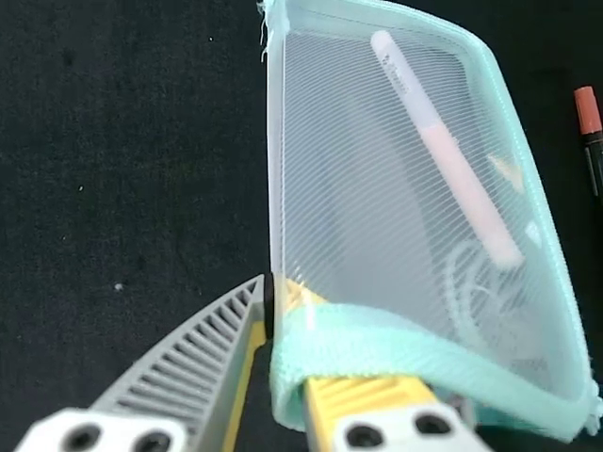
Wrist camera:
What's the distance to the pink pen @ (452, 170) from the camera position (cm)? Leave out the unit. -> 18.0
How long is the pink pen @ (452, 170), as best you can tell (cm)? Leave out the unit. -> 12.2
